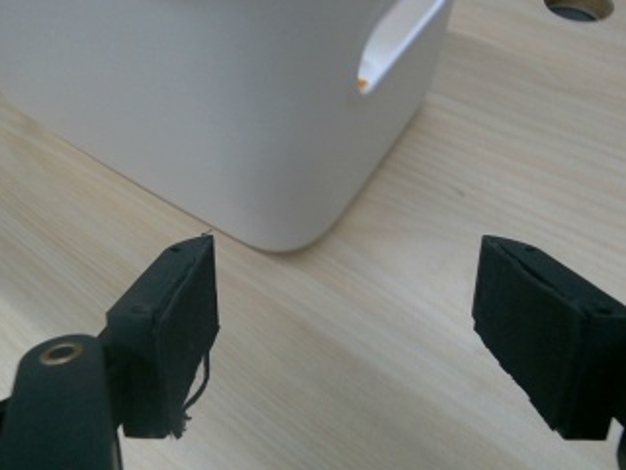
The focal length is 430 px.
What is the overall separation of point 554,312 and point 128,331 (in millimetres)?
71

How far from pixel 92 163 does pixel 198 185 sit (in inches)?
4.71

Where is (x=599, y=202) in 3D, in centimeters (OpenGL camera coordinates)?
(15.7, 1.8, -23.3)

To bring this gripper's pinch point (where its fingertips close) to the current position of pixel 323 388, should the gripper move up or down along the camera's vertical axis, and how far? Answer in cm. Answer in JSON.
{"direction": "down", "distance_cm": 6.2}

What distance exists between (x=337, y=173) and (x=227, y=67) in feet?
0.255

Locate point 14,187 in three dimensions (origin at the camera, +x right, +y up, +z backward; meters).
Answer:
(-0.183, 0.029, -0.257)

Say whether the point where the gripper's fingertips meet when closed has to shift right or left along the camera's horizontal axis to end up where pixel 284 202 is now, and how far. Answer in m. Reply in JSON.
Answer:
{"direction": "left", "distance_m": 0.019}

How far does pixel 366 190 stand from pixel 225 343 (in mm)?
114

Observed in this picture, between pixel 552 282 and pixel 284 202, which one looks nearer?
pixel 552 282

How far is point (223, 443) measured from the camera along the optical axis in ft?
0.588

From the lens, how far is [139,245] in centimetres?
23.2

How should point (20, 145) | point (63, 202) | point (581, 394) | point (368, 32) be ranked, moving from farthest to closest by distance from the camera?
1. point (20, 145)
2. point (63, 202)
3. point (368, 32)
4. point (581, 394)

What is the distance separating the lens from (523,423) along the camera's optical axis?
0.178 metres

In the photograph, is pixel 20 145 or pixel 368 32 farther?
pixel 20 145

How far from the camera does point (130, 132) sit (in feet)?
0.611

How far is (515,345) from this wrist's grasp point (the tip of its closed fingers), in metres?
0.045

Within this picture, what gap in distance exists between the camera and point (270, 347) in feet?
0.656

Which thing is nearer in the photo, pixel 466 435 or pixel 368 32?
pixel 368 32

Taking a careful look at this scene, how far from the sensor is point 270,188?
163mm

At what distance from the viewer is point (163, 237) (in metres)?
0.233

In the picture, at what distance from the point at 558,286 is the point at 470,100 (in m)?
0.233

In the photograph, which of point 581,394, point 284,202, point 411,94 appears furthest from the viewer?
point 411,94

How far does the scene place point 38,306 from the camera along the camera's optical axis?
216mm

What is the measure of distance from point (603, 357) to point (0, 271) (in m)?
0.268

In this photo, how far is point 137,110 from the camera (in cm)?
16.3

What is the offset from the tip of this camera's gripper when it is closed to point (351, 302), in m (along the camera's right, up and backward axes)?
(0.011, -0.027, -0.097)

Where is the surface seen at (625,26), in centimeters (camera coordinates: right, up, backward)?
(22.8, 15.2, -31.0)
